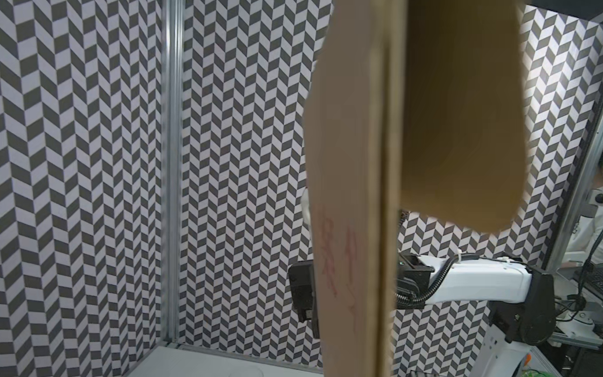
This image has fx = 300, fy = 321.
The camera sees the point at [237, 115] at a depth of 765 mm.
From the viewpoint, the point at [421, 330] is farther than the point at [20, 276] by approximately 237 mm.
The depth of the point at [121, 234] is 685 mm.
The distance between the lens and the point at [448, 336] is 736 mm.
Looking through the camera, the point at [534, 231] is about 680 mm away.
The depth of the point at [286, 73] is 734 mm.
